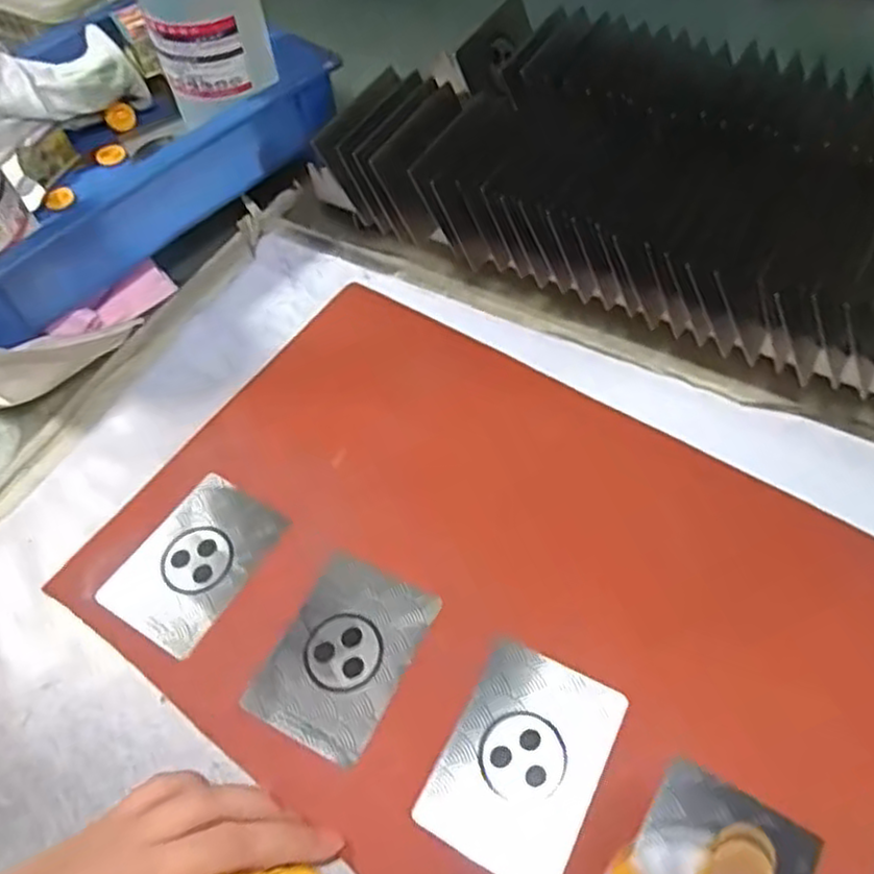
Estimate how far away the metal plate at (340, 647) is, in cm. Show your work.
Endpoints: (388, 574), (296, 742)
Real size ≈ 9.2 cm
Size in pixels = sqrt((388 - 296)^2 + (742 - 574)^2) = 192 px
Focal length ≈ 750 px
Distance = focal length * real size / size in pixels = 750 * 9.2 / 192 = 35.9 cm
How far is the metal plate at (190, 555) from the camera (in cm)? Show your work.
Endpoints: (246, 493), (137, 631)
Real size ≈ 9.2 cm
Size in pixels = sqrt((246 - 137)^2 + (631 - 493)^2) = 176 px
Distance = focal length * real size / size in pixels = 750 * 9.2 / 176 = 39.2 cm
